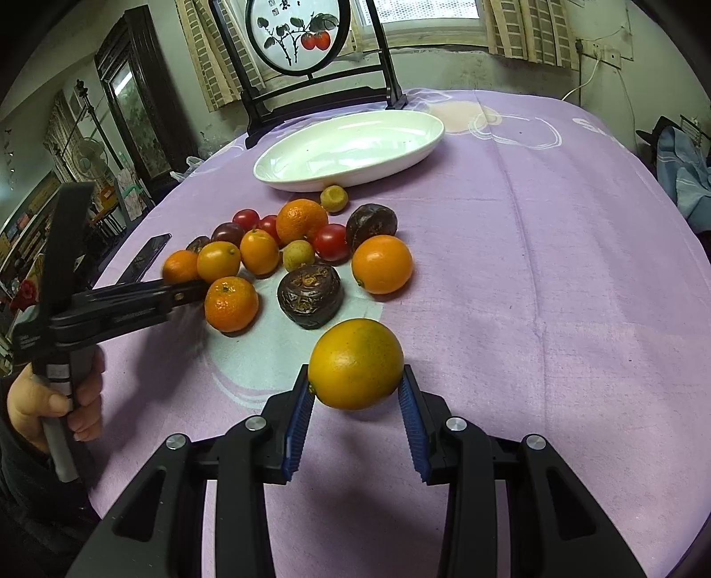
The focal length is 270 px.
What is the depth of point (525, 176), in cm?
22.7
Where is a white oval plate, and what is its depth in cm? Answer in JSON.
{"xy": [361, 147], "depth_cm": 34.5}
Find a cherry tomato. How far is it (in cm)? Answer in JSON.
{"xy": [329, 243], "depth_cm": 20.2}
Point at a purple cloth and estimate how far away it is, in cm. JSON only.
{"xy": [554, 306], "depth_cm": 14.3}
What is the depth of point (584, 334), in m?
0.125
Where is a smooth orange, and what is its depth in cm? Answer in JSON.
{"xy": [381, 266], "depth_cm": 16.3}
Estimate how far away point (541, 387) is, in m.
0.118
